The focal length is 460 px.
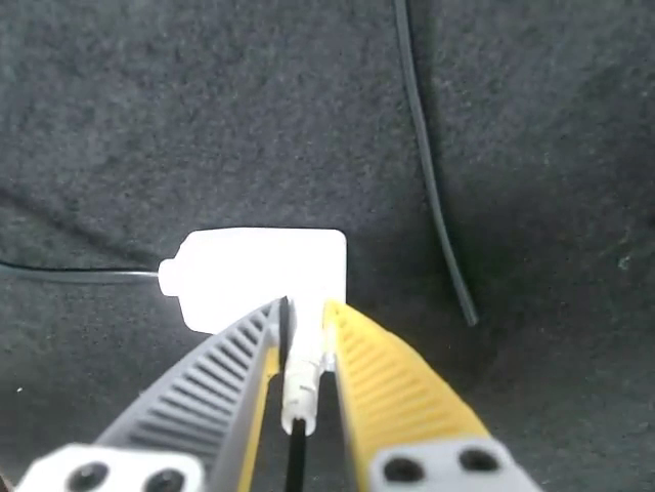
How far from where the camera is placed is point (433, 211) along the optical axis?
0.347ft

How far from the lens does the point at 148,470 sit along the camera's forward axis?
0.231 ft

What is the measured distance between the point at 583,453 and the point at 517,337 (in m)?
0.048

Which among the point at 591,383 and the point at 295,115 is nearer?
the point at 295,115

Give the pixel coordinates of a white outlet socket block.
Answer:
[257, 270]

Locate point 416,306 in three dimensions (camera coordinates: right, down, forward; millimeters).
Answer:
(26, 17, 121)

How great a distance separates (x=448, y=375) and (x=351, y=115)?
3.09 inches

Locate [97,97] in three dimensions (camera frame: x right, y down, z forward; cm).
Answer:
(-5.1, -3.3, 10.8)

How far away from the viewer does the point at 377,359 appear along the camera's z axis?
0.343ft

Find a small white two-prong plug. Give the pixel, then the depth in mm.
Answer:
(302, 384), 118 mm

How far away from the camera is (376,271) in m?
0.117

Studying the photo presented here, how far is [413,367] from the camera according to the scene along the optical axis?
3.96 inches

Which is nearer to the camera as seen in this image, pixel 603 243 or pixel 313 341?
pixel 603 243

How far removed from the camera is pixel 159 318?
0.472 feet

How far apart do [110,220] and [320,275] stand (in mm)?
59

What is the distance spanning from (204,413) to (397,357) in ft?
0.142

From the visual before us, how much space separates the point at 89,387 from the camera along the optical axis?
0.558 ft

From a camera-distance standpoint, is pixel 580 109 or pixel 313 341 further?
pixel 313 341

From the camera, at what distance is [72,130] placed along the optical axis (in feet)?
0.374
